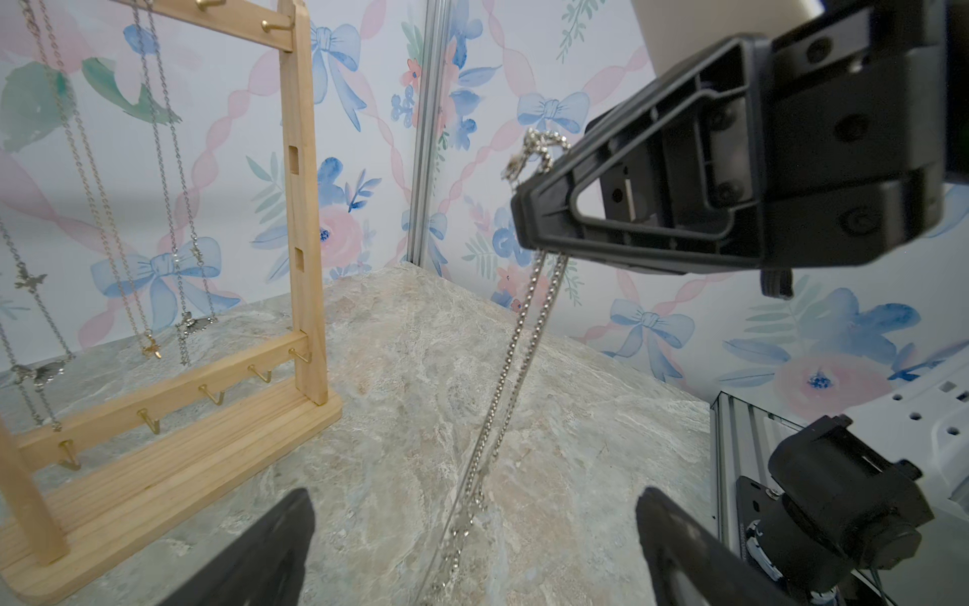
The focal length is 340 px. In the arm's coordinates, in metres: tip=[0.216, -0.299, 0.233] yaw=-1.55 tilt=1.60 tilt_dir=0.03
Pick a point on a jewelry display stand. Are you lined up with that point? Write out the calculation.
Jewelry display stand: pixel (173, 461)
Going straight down, the gripper lands: below the picture
Gap right in the picture ≈ -0.249 m
Gap up in the picture ≈ 0.157 m
Picture right, in the arm's axes = (cos(yaw), sin(yaw)) = (cos(-1.55), sin(-1.55)) = (0.021, -1.000)
Picture up, in the arm's axes = (-sin(yaw), cos(yaw)) = (1.000, 0.021)
Move = gap right * picture right + gap up * picture up = -0.249 * (0.021, -1.000) + 0.157 * (1.000, 0.021) = (0.152, 0.252) m
New position = tip + move = (0.216, -0.299) + (0.152, 0.252) = (0.368, -0.047) m
Distance to move = sqrt(0.152^2 + 0.252^2) = 0.294 m
Lined up (within 0.02 m)? 0.294 >= 0.02, so no
